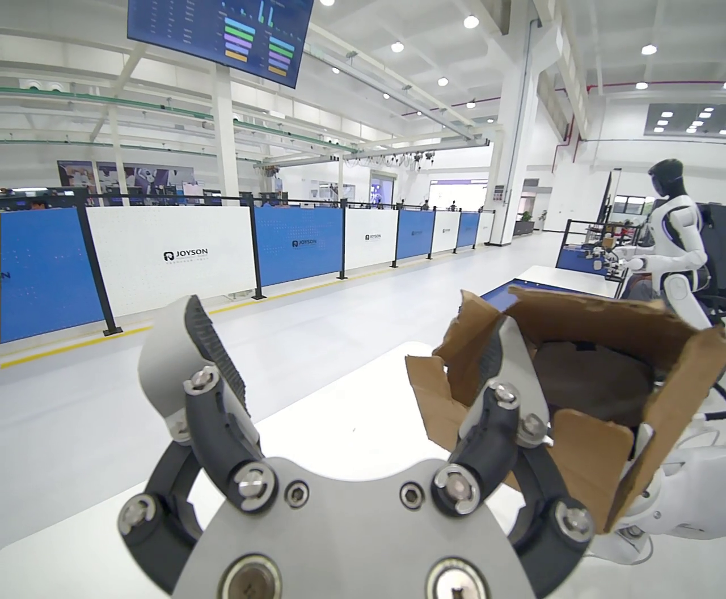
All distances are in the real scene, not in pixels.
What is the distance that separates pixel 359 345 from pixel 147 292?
2.069 meters

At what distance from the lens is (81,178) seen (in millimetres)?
4695

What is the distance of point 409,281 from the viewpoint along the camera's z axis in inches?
161.16

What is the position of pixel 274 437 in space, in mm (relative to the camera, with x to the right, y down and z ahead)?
(-150, 250, 512)

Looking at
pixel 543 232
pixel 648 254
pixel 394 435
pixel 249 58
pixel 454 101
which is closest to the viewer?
pixel 394 435

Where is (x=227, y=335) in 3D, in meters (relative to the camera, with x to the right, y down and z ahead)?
(-1.097, 0.252, 2.353)

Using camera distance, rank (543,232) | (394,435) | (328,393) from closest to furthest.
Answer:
1. (394,435)
2. (328,393)
3. (543,232)

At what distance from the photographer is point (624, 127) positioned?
18.725 feet

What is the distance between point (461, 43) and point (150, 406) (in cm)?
695.1

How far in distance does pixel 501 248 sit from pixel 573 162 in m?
3.292

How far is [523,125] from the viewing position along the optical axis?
5.015 meters

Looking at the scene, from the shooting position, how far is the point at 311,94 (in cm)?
528.4

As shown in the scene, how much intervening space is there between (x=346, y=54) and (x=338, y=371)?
4.747 m

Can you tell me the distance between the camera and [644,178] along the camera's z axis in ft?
18.287

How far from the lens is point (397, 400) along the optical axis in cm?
62.9

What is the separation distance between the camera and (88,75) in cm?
377.3

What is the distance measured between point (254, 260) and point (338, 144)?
4.192 m

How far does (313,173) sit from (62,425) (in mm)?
5866

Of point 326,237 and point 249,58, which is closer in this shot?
point 249,58

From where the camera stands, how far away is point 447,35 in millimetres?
4485

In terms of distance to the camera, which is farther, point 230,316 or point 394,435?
point 230,316

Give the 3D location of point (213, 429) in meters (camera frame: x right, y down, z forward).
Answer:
(-0.035, 0.031, 0.067)

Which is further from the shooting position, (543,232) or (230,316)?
(543,232)
